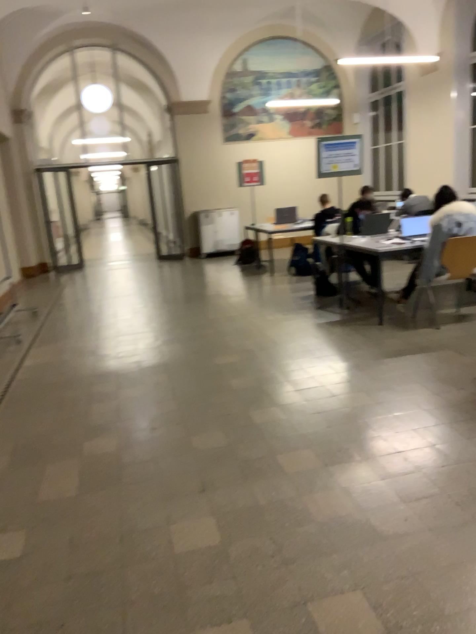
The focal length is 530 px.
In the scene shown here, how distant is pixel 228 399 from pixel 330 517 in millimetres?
1481

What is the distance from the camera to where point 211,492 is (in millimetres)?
2484

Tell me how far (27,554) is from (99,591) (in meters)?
0.43

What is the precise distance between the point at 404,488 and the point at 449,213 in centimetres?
318

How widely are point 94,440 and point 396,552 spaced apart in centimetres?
184

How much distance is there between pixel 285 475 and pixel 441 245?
310 cm

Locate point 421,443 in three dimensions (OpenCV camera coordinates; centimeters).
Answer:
(96, 69, 277)

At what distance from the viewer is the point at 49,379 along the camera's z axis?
4.29m

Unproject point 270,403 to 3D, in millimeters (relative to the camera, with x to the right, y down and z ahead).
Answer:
(218, 612, 3469)

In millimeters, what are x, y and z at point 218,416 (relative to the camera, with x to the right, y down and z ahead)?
(-118, 668, 3346)

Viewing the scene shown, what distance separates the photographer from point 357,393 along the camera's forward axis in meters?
3.49

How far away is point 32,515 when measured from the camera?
2.44 meters

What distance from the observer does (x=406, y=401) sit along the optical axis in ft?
10.8

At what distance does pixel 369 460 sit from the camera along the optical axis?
8.68 ft

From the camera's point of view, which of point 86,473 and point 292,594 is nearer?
point 292,594

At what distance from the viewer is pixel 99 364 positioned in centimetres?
455

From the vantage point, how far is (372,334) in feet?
15.6

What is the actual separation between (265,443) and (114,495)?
85 cm

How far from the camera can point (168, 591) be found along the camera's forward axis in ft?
6.18
